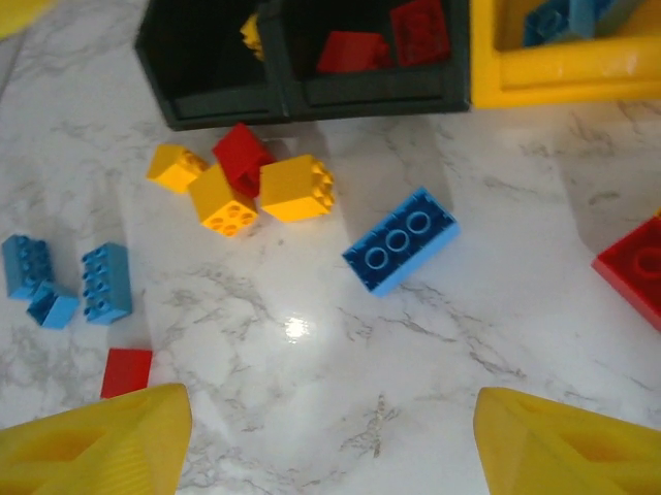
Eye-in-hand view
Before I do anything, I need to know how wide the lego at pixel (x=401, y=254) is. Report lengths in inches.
Looks like 1.4 inches.
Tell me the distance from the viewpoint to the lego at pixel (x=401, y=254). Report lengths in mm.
Depth: 240 millimetres.
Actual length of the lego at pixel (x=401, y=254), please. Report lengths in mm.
around 64 millimetres
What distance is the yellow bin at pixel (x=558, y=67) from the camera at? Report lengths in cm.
Approximately 20.7 centimetres.
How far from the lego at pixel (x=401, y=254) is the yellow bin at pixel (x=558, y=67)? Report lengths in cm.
About 12.6 centimetres apart.
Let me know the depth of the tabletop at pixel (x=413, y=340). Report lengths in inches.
Roughly 9.5 inches from the viewpoint.
